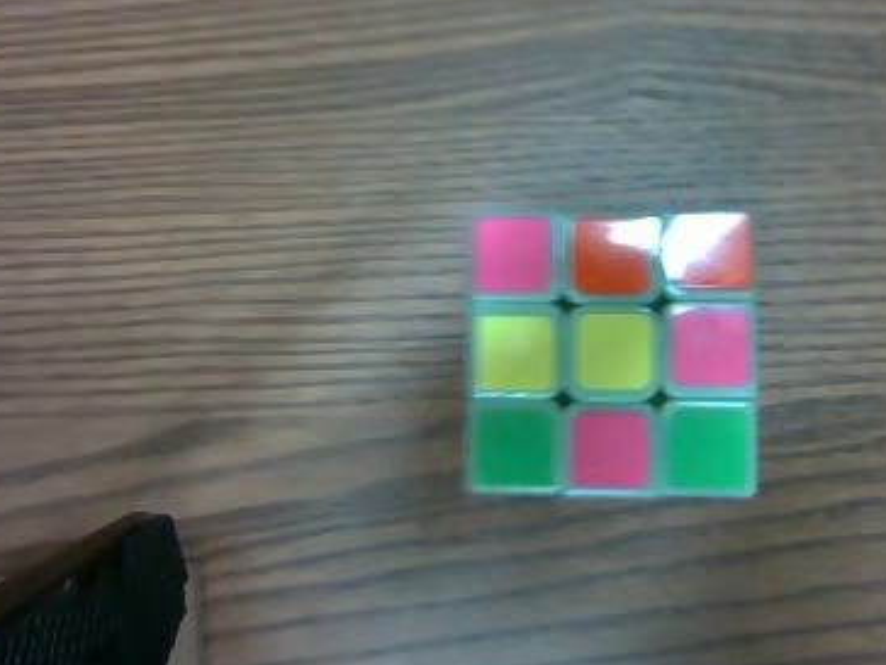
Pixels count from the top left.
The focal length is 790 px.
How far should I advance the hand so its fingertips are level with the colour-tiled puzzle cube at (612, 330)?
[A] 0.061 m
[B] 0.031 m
A
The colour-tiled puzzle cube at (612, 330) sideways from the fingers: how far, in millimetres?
13 mm to the right
